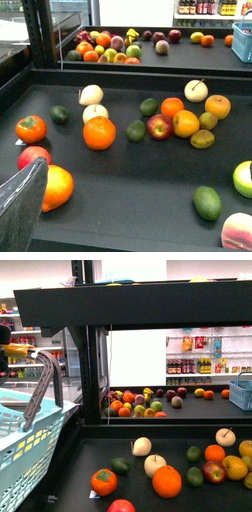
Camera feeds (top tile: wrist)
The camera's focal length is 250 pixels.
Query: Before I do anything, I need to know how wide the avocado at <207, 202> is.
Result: 5.7 centimeters.
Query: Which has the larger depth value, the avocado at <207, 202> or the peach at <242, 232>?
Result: The avocado.
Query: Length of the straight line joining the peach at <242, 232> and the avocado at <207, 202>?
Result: 9.4 centimeters.
